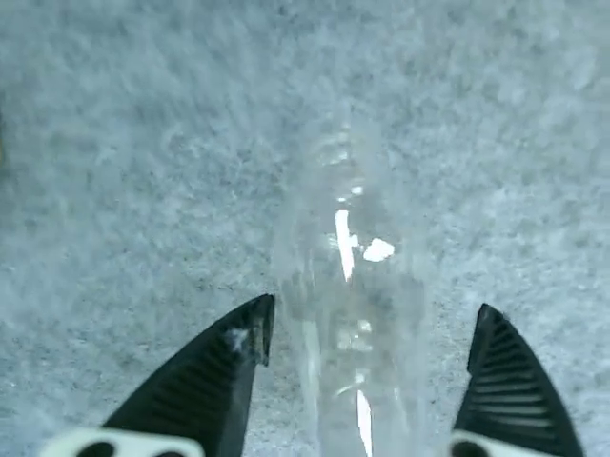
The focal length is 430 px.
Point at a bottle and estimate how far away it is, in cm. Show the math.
Pixel: (348, 249)
Edges: (278, 287), (425, 287)
Apparent size = 425 − 278 = 147 px
True size ≈ 5.1 cm
Depth = focal length × true size ÷ apparent size = 430 × 5.1 ÷ 147 = 14.9 cm
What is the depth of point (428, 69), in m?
0.114
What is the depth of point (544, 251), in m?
0.135
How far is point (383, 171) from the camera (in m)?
0.128
